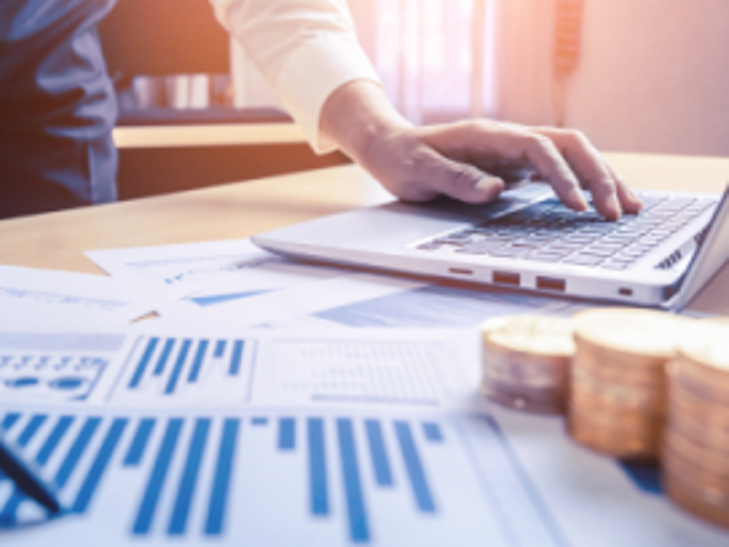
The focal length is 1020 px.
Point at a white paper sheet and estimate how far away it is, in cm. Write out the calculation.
Pixel: (379, 307)
Edges: (175, 317), (588, 307)
Size in the image = sqrt((588 - 175)^2 + (317 - 307)^2) = 413 px
Physical size ≈ 18.2 cm
Distance = focal length * physical size / size in the image = 1020 * 18.2 / 413 = 44.9 cm
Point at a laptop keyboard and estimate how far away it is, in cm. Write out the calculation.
Pixel: (574, 234)
Edges: (419, 248), (716, 205)
Size in the image = sqrt((716 - 419)^2 + (248 - 205)^2) = 300 px
Physical size ≈ 16.2 cm
Distance = focal length * physical size / size in the image = 1020 * 16.2 / 300 = 55.1 cm
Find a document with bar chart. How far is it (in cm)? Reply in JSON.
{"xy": [213, 465], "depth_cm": 29.2}
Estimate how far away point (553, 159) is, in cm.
61.5
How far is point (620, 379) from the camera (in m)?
0.291
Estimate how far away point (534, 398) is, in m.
0.326
